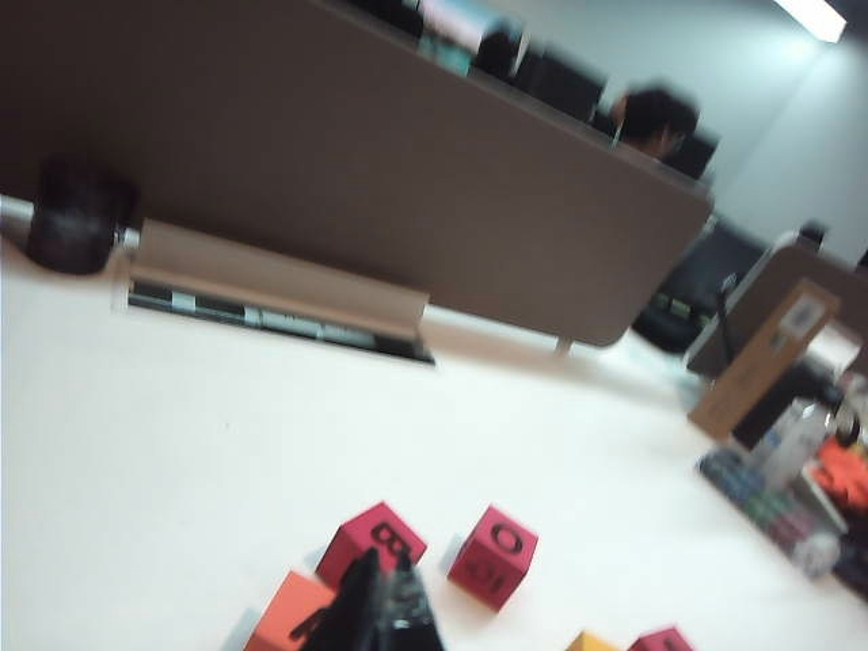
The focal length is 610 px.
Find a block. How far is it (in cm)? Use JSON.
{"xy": [492, 563], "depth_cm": 49.7}
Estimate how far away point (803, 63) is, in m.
4.939
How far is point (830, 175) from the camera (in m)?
4.790
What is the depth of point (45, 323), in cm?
55.7
